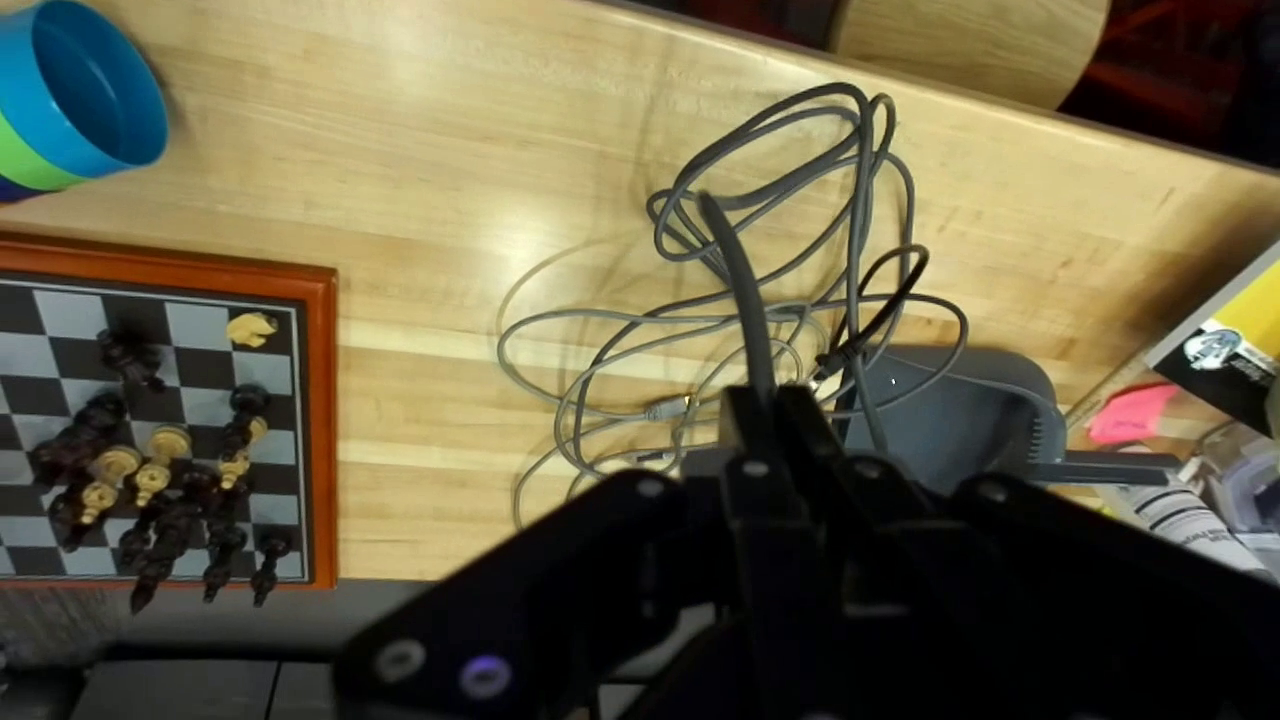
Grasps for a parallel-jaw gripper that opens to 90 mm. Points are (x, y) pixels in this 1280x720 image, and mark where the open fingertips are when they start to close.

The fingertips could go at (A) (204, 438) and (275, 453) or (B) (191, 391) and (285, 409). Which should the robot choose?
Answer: A

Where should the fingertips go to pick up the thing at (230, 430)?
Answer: [[208, 432], [268, 443]]

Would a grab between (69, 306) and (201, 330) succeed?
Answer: No

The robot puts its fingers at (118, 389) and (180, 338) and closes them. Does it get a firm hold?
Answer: Yes

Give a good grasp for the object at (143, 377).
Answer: [[98, 372], [174, 341]]

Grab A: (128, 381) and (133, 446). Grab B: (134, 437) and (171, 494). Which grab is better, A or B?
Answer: B

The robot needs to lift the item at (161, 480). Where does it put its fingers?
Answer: [[129, 456], [189, 473]]

